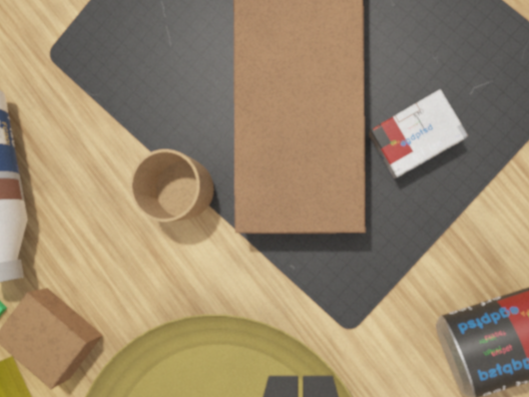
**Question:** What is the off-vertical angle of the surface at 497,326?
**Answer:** 52 degrees

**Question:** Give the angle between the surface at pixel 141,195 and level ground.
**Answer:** 89 degrees

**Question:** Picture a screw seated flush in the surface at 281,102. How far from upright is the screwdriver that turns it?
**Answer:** 0 degrees

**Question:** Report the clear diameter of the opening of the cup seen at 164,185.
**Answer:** 4.4 centimeters

